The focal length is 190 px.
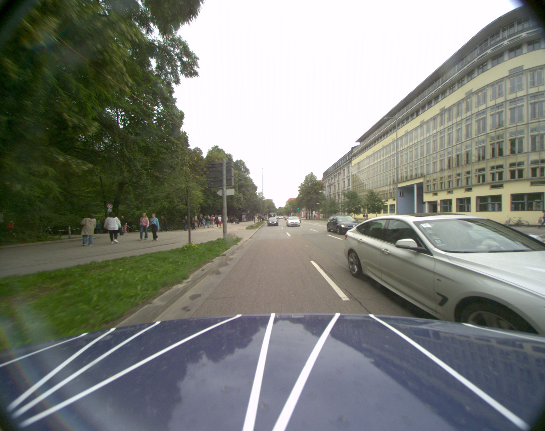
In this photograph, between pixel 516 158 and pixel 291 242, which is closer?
pixel 291 242

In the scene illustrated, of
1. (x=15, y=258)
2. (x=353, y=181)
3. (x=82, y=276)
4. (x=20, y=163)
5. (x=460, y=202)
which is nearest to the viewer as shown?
(x=20, y=163)

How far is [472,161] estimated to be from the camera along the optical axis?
2422 centimetres

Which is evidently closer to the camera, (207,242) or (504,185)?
(207,242)

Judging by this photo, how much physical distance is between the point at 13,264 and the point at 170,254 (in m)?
4.81

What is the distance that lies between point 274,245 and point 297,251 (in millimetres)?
2165

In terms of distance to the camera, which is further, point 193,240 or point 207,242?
point 193,240

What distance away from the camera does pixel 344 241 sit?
5.16 meters

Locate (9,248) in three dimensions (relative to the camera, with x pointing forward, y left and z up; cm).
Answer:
(917, 1264, -146)

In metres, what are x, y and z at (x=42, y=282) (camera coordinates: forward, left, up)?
(4.38, 5.29, -1.49)

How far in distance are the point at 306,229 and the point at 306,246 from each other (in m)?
11.0

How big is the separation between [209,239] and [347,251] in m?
11.2

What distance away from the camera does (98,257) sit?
7.45 meters

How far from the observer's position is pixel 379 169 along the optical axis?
4534 cm

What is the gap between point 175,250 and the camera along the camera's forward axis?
9241mm

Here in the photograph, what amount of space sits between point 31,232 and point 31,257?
5.46 meters

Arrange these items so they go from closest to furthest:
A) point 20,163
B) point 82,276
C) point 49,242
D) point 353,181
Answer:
point 20,163, point 82,276, point 49,242, point 353,181

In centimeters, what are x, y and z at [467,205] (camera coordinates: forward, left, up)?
(2538, -2573, 155)

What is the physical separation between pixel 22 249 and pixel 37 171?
10052 mm

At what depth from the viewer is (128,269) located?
559 cm

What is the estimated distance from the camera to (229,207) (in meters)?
53.8

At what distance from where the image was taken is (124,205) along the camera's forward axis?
4436cm

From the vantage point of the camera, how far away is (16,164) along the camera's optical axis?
2.99 metres
